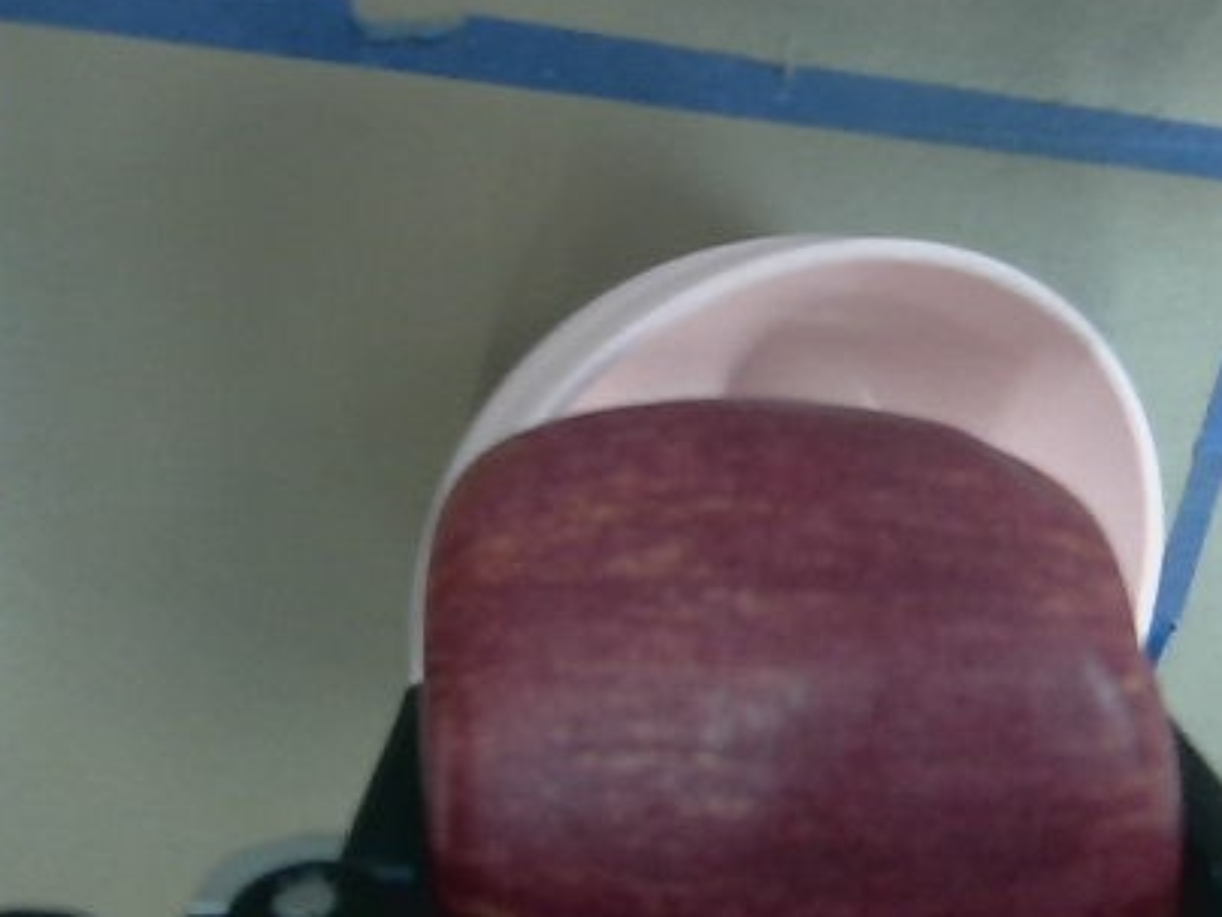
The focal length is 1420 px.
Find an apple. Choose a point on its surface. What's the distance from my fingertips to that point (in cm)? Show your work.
Where the fingertips would meet: at (776, 756), depth ≈ 15.9 cm
Apple: at (803, 782), depth ≈ 11.5 cm
Ahead = object depth - fingertip depth = 11.5 - 15.9 = -4.4 cm
Right of the fingertips ≈ -0.1 cm
Down from the fingertips ≈ -0.9 cm
Distance = sqrt(ahead^2 + right^2 + down^2) = sqrt((-4.4)^2 + (-0.1)^2 + (-0.9)^2) = 4.5 cm
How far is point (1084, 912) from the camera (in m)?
0.12
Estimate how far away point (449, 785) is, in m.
0.12
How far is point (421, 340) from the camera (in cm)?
22.8
